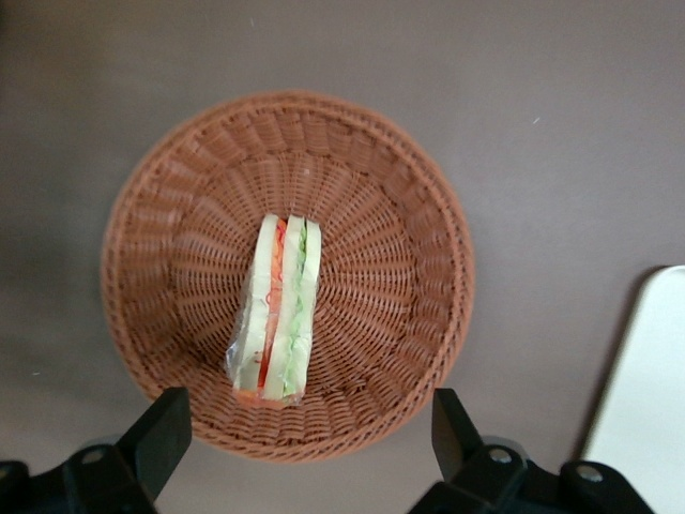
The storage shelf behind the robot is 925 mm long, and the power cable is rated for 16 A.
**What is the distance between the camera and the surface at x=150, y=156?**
31.9 centimetres

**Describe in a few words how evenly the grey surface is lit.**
Unevenly, darker towards the left

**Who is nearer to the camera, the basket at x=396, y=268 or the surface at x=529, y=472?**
The surface at x=529, y=472

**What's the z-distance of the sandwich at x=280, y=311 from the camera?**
29.3 centimetres

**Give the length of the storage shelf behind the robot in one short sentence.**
The storage shelf is 925 mm long.

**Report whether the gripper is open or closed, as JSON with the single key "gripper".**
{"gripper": "open"}

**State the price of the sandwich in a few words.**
Can't tell from the photo

